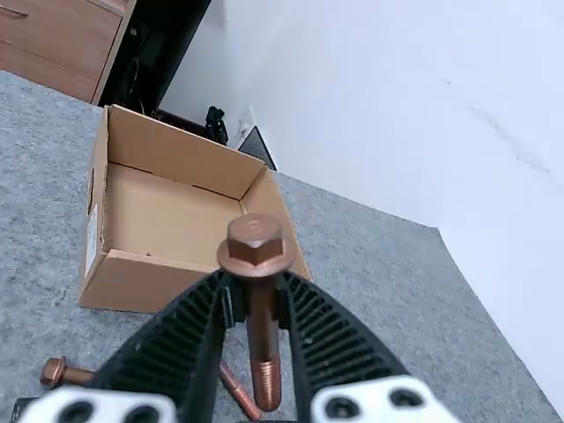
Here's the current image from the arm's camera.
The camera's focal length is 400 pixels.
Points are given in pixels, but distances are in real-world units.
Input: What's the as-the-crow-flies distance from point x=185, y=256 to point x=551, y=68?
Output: 637mm
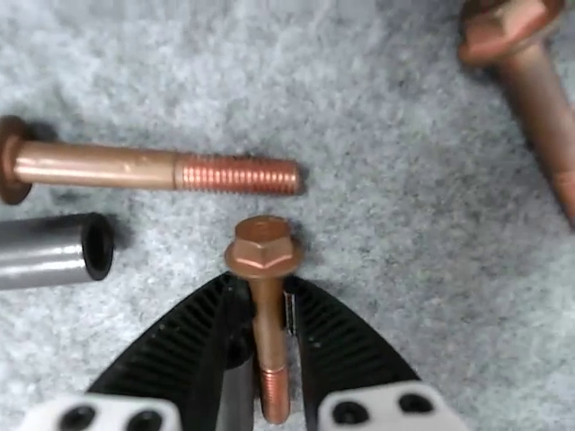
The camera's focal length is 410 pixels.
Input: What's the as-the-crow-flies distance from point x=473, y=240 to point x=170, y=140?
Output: 84mm
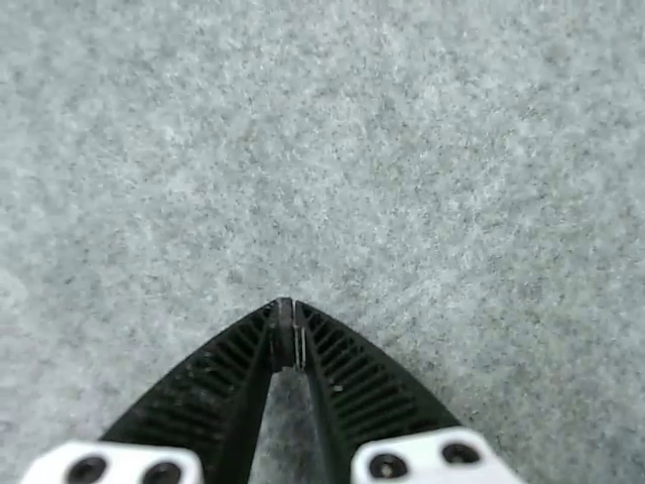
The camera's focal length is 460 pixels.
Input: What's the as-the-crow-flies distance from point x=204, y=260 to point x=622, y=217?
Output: 127mm
